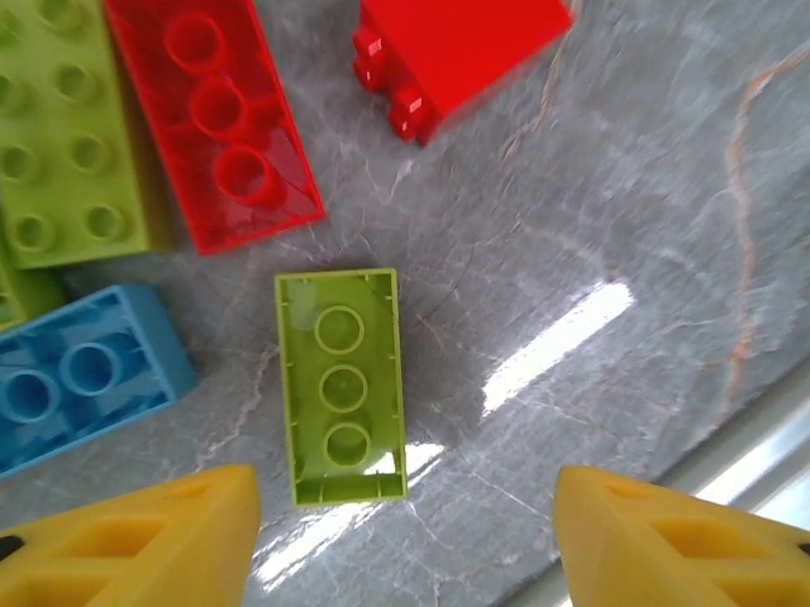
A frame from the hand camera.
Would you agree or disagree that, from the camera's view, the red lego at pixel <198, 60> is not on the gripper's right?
agree
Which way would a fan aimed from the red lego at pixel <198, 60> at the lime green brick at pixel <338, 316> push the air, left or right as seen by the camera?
right
